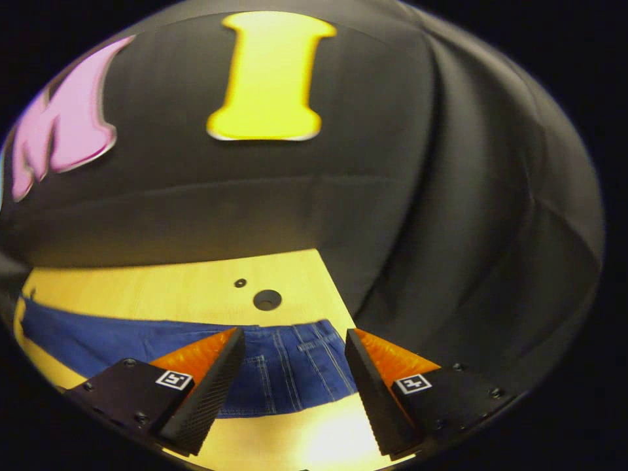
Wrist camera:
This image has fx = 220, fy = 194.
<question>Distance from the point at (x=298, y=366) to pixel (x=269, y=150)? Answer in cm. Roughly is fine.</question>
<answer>A straight line from pixel (x=269, y=150) to the point at (x=298, y=366) would be 35 cm long.</answer>
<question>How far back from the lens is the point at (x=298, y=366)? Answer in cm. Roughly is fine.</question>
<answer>Seen from the camera, the point at (x=298, y=366) lies at a depth of 24 cm.</answer>
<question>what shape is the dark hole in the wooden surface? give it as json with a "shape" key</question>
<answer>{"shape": "round"}</answer>
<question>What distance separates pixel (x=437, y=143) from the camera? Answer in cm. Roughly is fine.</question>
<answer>Seen from the camera, pixel (x=437, y=143) lies at a depth of 36 cm.</answer>
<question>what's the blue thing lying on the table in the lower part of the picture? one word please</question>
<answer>jeans</answer>
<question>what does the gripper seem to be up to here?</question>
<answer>it looks like it's about to handle or fold the denim garment on the table.</answer>
